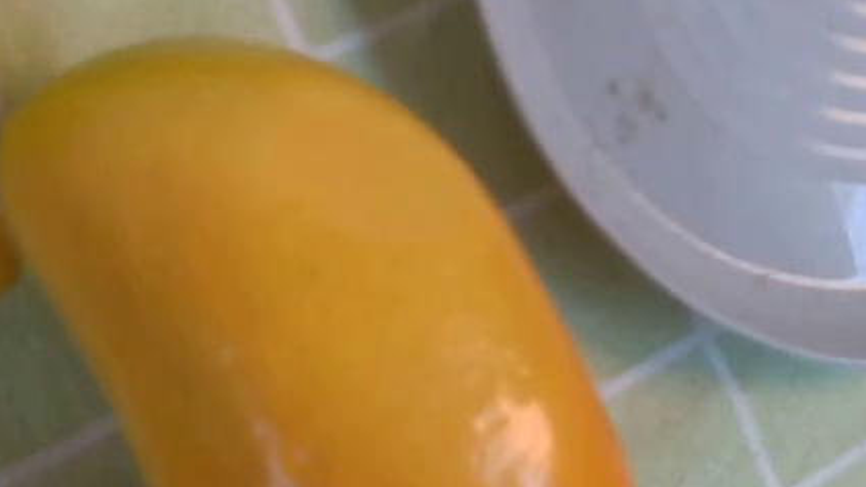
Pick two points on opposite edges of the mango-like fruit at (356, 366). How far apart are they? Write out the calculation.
True span ≈ 6.2 cm
Opposite edges: (147, 474), (534, 275)
Apparent span = √((534 - 147)² + (474 - 275)²) = 435 px
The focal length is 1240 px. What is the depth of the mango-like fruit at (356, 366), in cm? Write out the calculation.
Distance = focal length × true span / apparent span = 1240 × 6.2 / 435 = 17.7 cm
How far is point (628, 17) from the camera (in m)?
0.229
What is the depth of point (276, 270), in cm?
16.2
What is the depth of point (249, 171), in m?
0.162
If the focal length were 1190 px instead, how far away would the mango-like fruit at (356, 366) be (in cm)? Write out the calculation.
Distance = focal length × true span / apparent span = 1190 × 6.2 / 435 = 17.0 cm
